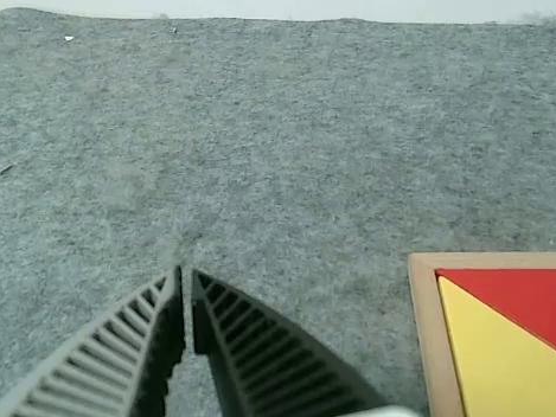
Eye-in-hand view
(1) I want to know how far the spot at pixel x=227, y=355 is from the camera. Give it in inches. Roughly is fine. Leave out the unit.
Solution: 4
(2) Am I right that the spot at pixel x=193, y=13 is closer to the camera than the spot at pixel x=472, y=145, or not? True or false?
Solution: False.
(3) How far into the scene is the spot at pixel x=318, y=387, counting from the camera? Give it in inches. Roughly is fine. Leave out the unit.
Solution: 3
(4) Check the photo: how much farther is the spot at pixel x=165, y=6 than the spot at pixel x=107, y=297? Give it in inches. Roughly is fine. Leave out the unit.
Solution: 8
